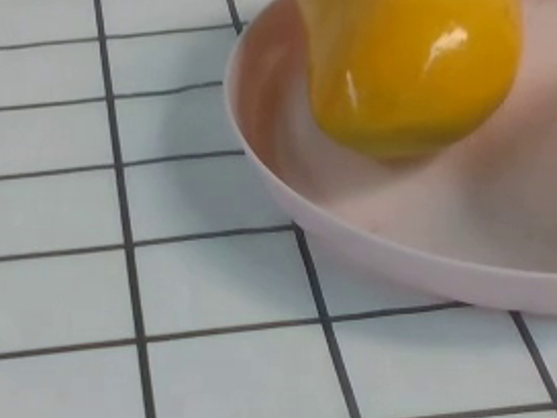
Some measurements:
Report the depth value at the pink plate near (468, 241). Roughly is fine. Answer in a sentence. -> The pink plate near (468, 241) has a depth from the camera of 35 centimeters.
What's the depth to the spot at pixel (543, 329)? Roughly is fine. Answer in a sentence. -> The spot at pixel (543, 329) is at a depth of 32 centimeters.
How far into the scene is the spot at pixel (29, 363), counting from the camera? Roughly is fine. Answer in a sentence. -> From the viewpoint of this photo, the spot at pixel (29, 363) is 31 centimeters away.
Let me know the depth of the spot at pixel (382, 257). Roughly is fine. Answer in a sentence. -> The depth of the spot at pixel (382, 257) is 32 centimeters.
